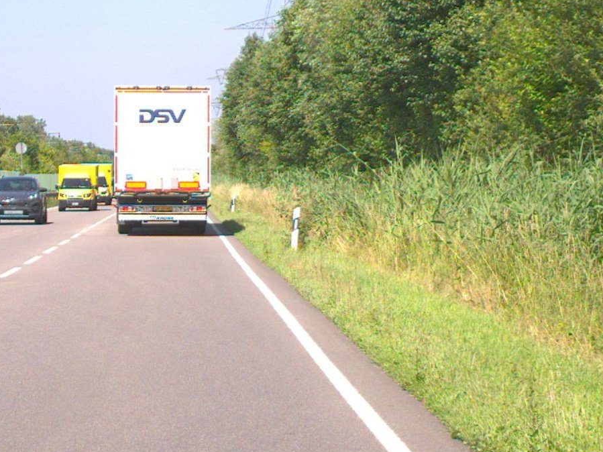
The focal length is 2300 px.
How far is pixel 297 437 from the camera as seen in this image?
13.8 meters

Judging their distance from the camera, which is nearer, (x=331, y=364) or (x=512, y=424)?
(x=512, y=424)

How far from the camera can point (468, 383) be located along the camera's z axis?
15996mm

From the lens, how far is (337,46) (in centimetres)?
7362

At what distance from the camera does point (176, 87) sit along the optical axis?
60.1 meters

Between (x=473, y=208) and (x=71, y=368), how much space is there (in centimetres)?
1128

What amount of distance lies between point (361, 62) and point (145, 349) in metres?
50.0

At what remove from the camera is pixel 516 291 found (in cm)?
2675

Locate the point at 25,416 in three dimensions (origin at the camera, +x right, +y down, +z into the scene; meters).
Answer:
(-1.78, 1.22, 14.81)

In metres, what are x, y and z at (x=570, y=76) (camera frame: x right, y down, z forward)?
(4.36, -2.42, 37.54)

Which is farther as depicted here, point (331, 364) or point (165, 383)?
point (331, 364)

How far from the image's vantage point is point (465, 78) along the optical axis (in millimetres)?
48191

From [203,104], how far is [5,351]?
40.3 metres

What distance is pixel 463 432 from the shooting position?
45.9ft

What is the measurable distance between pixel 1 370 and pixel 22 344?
259 cm

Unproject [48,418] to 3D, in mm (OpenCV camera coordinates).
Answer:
(-1619, 1224, 14673)

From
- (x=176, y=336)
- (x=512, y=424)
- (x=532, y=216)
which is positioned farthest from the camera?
(x=532, y=216)

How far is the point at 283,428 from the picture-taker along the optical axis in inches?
562

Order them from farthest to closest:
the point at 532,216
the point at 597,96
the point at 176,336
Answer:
the point at 597,96 → the point at 532,216 → the point at 176,336

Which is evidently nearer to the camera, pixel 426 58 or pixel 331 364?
pixel 331 364

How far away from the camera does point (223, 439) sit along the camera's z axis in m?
13.5

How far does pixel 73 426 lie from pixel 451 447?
2.44 metres

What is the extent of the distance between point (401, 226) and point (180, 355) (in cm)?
2204
